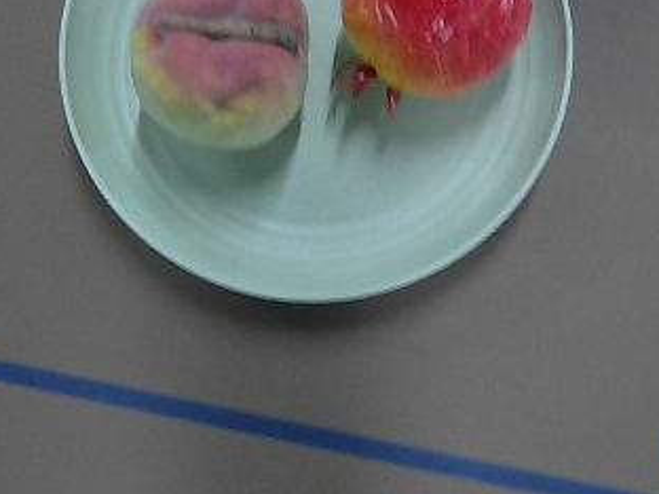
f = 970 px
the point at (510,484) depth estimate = 44.5 cm
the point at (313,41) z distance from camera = 45.5 cm
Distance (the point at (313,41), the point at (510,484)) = 22.5 cm
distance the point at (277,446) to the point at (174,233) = 11.0 cm
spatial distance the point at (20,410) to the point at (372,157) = 20.3 cm
